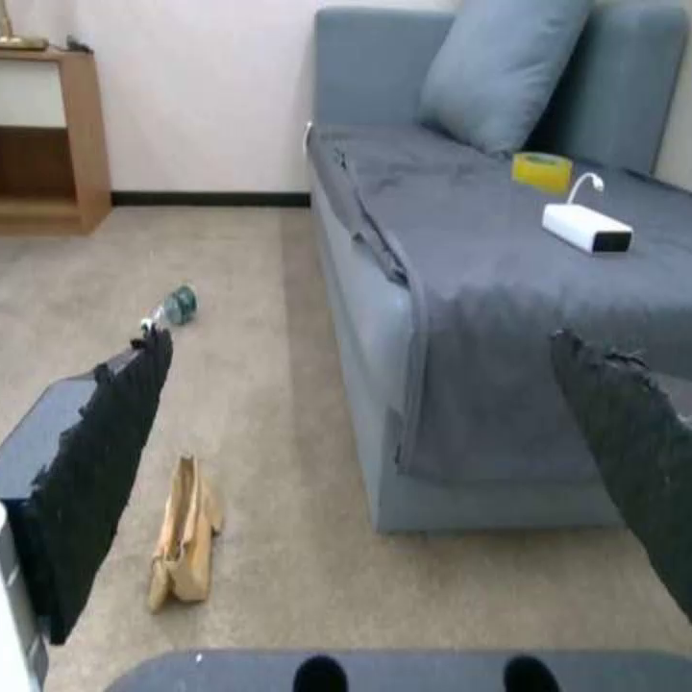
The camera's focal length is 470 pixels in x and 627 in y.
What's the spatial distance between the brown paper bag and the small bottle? approx 0.619 m
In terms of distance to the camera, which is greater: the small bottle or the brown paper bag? The small bottle.
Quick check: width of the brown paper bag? Something like 0.074 m.
